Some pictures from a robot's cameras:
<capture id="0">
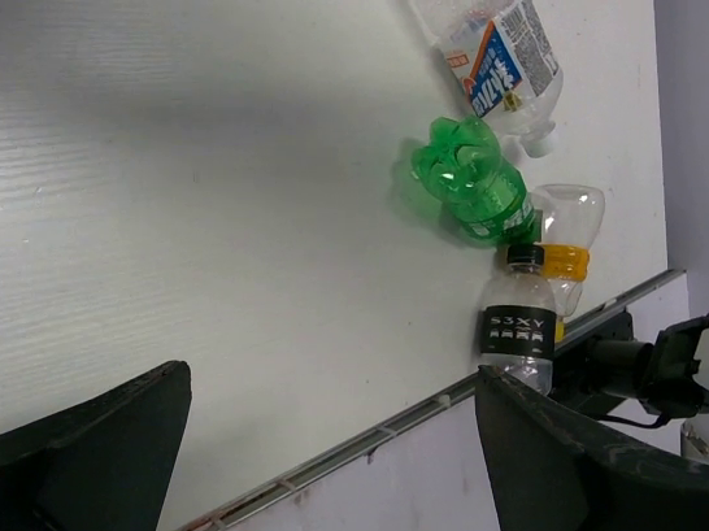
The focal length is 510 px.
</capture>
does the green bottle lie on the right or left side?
right
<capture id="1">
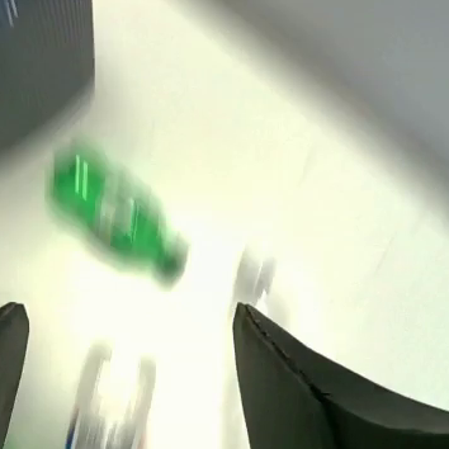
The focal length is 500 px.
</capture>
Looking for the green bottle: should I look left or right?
left
